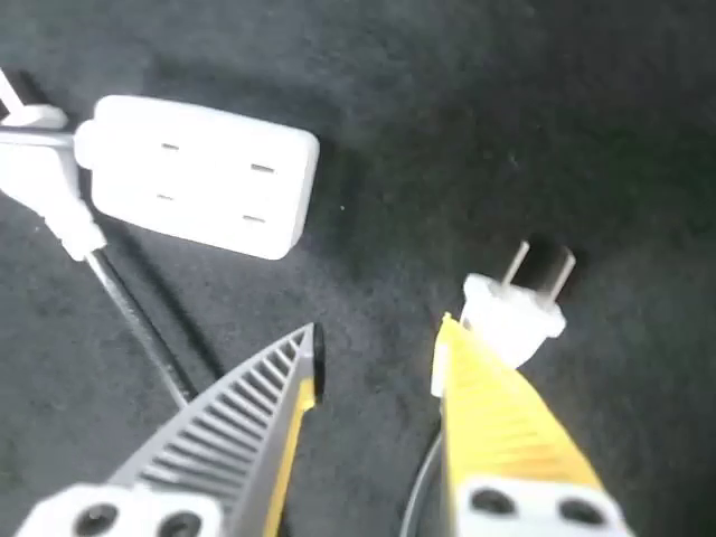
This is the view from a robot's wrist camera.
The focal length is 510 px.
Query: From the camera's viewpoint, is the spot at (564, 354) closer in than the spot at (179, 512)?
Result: Nope.
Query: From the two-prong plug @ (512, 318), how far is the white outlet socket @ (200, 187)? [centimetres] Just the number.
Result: 8.0
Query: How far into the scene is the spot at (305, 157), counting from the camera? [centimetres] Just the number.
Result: 11.5
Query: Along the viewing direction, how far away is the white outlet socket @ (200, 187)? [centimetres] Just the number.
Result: 11.8
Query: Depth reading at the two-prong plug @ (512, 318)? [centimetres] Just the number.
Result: 12.3
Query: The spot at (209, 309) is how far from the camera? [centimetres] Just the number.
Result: 14.8
